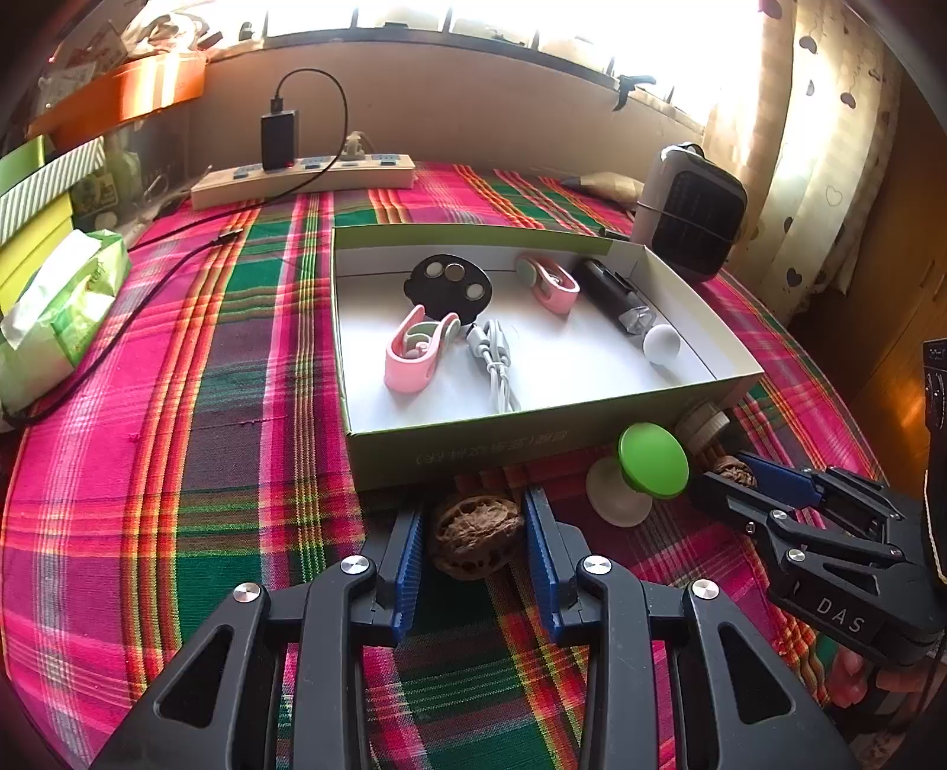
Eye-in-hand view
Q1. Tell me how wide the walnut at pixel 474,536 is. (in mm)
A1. The width of the walnut at pixel 474,536 is 27 mm.

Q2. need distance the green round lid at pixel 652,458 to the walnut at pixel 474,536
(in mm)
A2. Between the green round lid at pixel 652,458 and the walnut at pixel 474,536, the distance is 72 mm.

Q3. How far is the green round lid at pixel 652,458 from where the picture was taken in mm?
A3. The range from the camera to the green round lid at pixel 652,458 is 123 mm.

